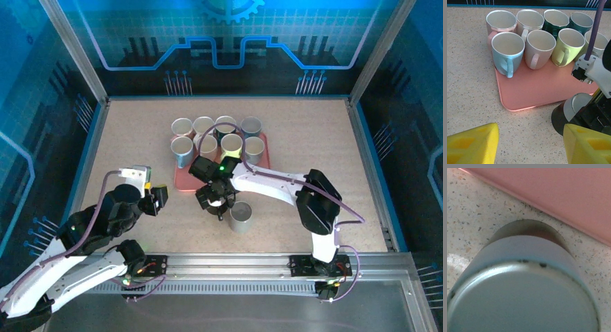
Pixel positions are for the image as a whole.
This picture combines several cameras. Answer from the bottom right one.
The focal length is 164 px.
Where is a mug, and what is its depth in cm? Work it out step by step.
Location: (521, 293)
Endpoints: (455, 283), (583, 283)
Size in the image = 583 - 455 = 128 px
Physical size ≈ 5.2 cm
Depth = focal length × physical size / size in the image = 164 × 5.2 / 128 = 6.7 cm
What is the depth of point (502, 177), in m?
0.148
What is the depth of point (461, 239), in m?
0.162
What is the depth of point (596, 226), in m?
0.157
